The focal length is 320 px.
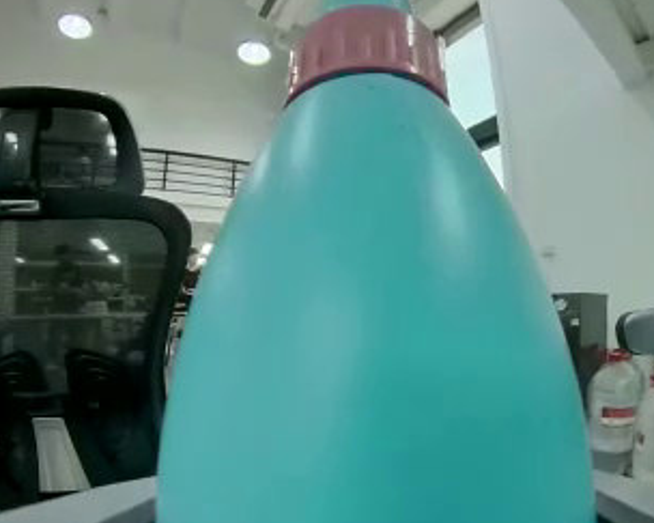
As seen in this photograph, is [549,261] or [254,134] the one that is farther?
[254,134]

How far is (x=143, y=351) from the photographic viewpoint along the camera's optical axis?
548 mm

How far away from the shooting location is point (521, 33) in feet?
7.87

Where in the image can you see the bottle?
(377, 472)

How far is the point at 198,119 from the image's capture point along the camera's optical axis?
5114 millimetres

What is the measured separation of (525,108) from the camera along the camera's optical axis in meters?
2.41

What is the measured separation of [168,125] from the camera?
4.93 m

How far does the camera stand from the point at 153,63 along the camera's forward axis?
178.89 inches

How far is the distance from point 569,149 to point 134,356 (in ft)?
9.45

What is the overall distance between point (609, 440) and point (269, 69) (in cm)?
645.4

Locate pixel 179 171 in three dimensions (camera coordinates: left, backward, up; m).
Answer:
(2.366, -5.109, 1.479)

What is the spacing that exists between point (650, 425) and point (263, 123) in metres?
6.20

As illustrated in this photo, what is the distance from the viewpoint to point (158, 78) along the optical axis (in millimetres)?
4667

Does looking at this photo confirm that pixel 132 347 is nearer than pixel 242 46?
Yes

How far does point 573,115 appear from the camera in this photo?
6.678 feet

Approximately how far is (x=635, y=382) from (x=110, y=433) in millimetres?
2083

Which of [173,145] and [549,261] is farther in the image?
[173,145]

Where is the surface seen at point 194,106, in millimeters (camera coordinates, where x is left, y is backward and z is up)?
(2148, -5031, 2518)
